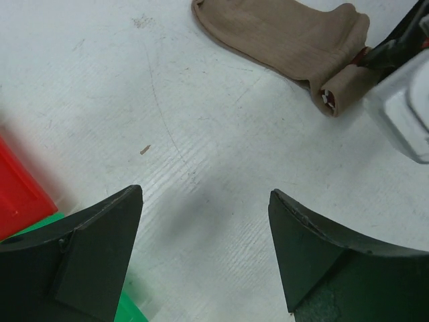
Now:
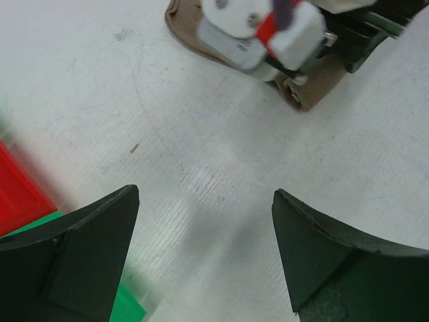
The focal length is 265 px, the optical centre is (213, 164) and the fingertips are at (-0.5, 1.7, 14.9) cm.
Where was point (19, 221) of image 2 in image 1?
[19, 223]
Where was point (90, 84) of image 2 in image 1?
[100, 71]
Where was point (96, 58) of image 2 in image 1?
[110, 42]
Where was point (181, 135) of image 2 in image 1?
[196, 142]
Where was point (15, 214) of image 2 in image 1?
[13, 215]
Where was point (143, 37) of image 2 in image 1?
[164, 29]
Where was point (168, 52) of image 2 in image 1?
[191, 51]
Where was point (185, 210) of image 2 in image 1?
[192, 221]
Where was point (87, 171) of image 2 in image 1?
[90, 168]
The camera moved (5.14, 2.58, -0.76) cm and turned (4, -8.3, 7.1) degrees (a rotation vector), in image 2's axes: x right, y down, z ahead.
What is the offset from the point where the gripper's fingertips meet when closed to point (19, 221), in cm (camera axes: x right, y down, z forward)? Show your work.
Match in image 1: (19, 223)
Lens distortion: small
With the camera's turn undone = (19, 223) rotated by (-4, 8.3, -7.1) degrees = (78, 257)
Disparity in x = 78 - 19 = 59 px
Pixels from centre = 78 - 213 = -135 px
Depth = (focal length * move right - pixels from centre * move ahead) / disparity = (265 * 5.14 - (-135) * (-0.76)) / 59 = (1362.1 - 102.6) / 59 = 1259.5 / 59 = 21.3 cm
Right of the camera ~ -15.8 cm
Down from the camera ~ 4.7 cm
Offset = (right, down, depth) - fingertips = (-15.8, 4.7, 21.3) - (-0.5, 1.7, 14.9) = (-15.3, 3.0, 6.4) cm
Is that point where the fingertips would close? no
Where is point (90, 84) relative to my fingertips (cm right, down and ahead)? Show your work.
Match in image 1: (100, 71)
Lens distortion: small
With the camera's turn undone = (100, 71) rotated by (-4, 8.3, -7.1) degrees = (136, 107)
Disparity in x = 136 - 90 = 46 px
Pixels from centre = 136 - 213 = -77 px
Depth = (focal length * move right - pixels from centre * move ahead) / disparity = (265 * 5.14 - (-77) * (-0.76)) / 46 = (1362.1 - 58.52) / 46 = 1303.58 / 46 = 28.3 cm
Right of the camera = (x - centre x) * depth / focal length = (90 - 213) * 28.3 / 265 = -13.1 cm
Down from the camera = (y - centre y) * depth / focal length = (84 - 164) * 28.3 / 265 = -8.5 cm
Offset = (right, down, depth) - fingertips = (-13.1, -8.5, 28.3) - (-0.5, 1.7, 14.9) = (-12.6, -10.2, 13.4) cm
Is that point where the fingertips would close? no
